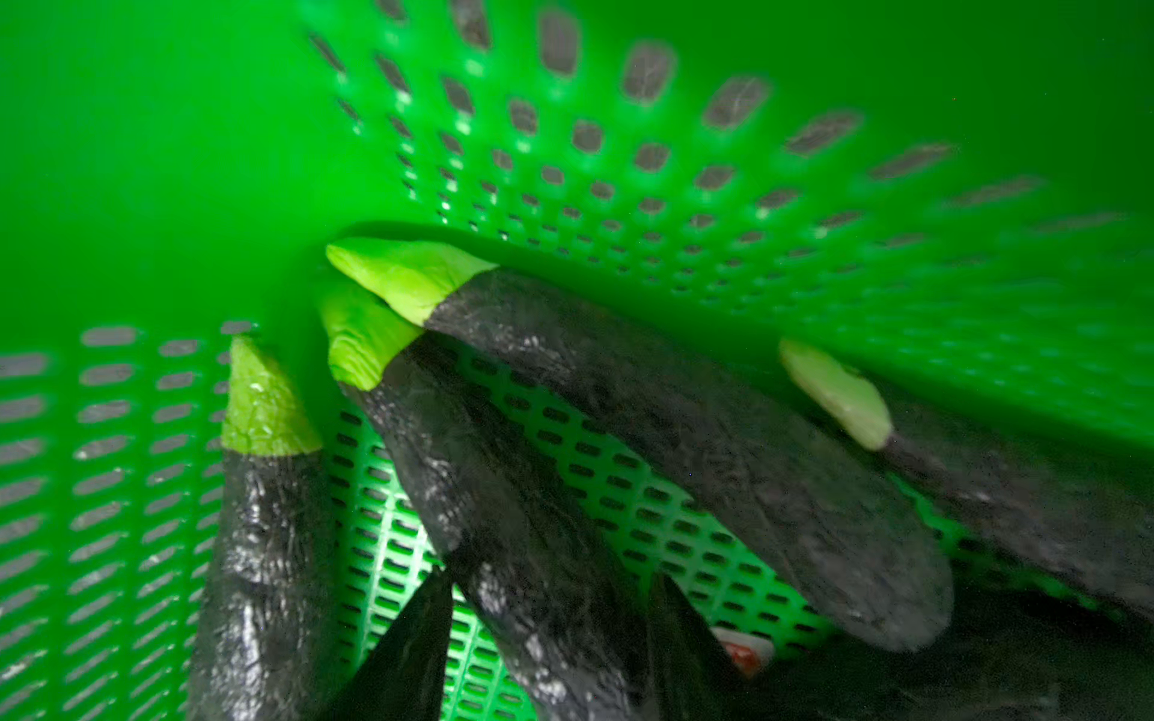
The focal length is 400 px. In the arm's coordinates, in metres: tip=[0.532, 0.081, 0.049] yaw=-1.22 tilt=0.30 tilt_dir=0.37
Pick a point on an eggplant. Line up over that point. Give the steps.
Eggplant: at (500, 500)
Spot straight below the gripper: (558, 591)
Error right in the picture ≈ -0.013 m
Error up in the picture ≈ 0.023 m
Picture right, in the arm's axes = (cos(yaw), sin(yaw)) = (cos(-1.22), sin(-1.22)) = (0.344, -0.939)
Picture up, in the arm's axes = (-sin(yaw), cos(yaw)) = (0.939, 0.344)
Move = error right × picture right + error up × picture up = -0.013 × (0.344, -0.939) + 0.023 × (0.939, 0.344) = (0.017, 0.020) m
New position = tip + move = (0.532, 0.081) + (0.017, 0.020) = (0.549, 0.101) m
Distance to move = √(0.017² + 0.020²) = 0.026 m
Lined up before moving (within 0.02 m)? 0.026 ≥ 0.02, so no
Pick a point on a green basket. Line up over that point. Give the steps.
Green basket: at (155, 155)
Spot straight below the gripper: (558, 591)
Error right in the picture ≈ -0.059 m
Error up in the picture ≈ 0.082 m
Picture right, in the arm's axes = (cos(yaw), sin(yaw)) = (cos(-1.22), sin(-1.22)) = (0.344, -0.939)
Picture up, in the arm's axes = (-sin(yaw), cos(yaw)) = (0.939, 0.344)
Move = error right × picture right + error up × picture up = -0.059 × (0.344, -0.939) + 0.082 × (0.939, 0.344) = (0.057, 0.084) m
New position = tip + move = (0.532, 0.081) + (0.057, 0.084) = (0.589, 0.165) m
Distance to move = √(0.057² + 0.084²) = 0.102 m
Lined up before moving (within 0.02 m)? 0.102 ≥ 0.02, so no
